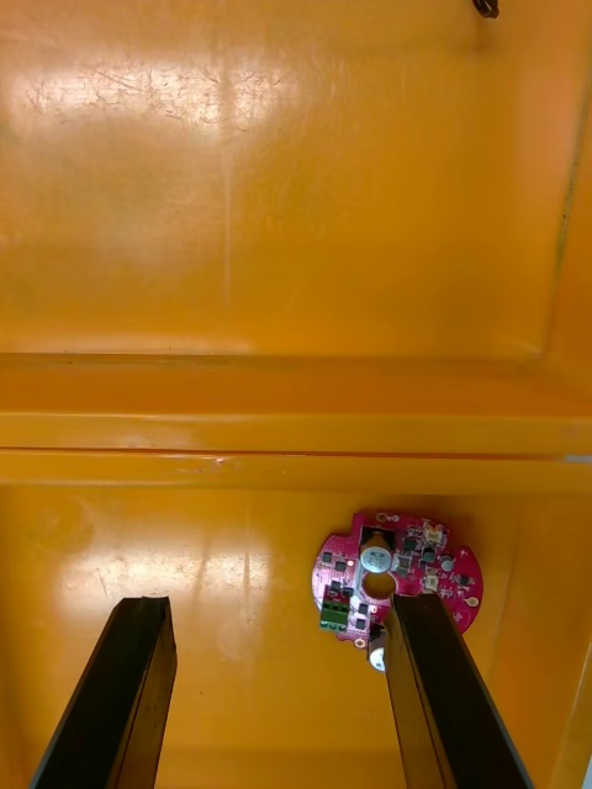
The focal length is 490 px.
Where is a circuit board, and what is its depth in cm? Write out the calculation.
Location: (354, 582)
Edge pixels: (314, 587), (477, 561)
Size in the image = sqrt((477 - 314)**2 + (587 - 561)**2) = 165 px
Actual size ~ 8.9 cm
Distance = focal length * actual size / size in the image = 490 * 8.9 / 165 = 26.4 cm
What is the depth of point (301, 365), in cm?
23.1
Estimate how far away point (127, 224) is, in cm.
21.9
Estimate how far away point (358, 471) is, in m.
0.182
